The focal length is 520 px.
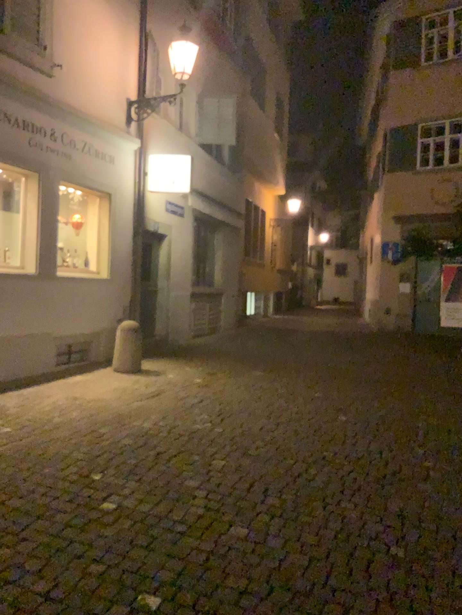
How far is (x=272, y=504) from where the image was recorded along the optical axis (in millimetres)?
3318

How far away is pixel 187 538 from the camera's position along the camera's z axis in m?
2.85

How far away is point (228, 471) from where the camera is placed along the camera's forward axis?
3820 millimetres

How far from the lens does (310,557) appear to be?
9.02ft

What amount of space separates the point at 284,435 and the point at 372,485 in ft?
3.71

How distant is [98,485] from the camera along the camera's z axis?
3.41m

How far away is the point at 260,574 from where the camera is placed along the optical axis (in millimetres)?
2574

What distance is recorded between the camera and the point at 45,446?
13.1ft

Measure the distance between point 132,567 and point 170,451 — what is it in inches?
61.2

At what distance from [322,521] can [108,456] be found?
1.67 meters

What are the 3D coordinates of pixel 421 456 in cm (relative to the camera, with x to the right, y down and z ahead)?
(163, 133, 441)

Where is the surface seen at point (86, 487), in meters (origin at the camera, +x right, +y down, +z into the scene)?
(-0.93, 1.22, 3.37)

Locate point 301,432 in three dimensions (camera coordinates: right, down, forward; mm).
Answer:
(659, 1229, 4820)

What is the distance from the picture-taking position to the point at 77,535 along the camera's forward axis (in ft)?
9.19

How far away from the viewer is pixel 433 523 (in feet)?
10.7
